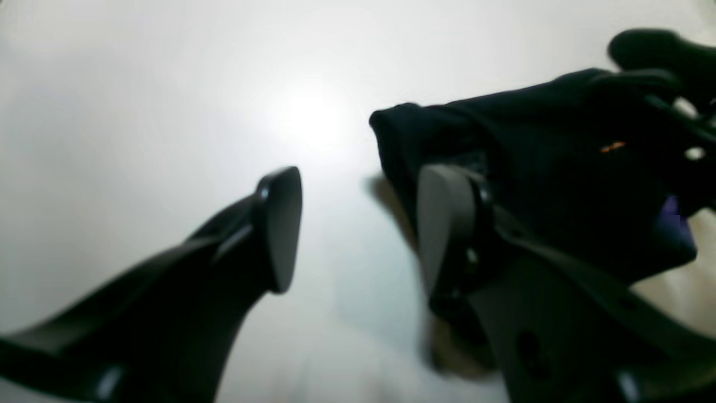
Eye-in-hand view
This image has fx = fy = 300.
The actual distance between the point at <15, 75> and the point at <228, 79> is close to 6.8 inches.
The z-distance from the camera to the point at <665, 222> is 7.7 inches.
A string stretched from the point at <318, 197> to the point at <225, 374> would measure 5.1 inches.
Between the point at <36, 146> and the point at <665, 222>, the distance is 17.7 inches.
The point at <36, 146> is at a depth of 8.8 inches.
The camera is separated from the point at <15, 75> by 9.5 inches.
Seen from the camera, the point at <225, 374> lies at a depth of 7.4 inches.
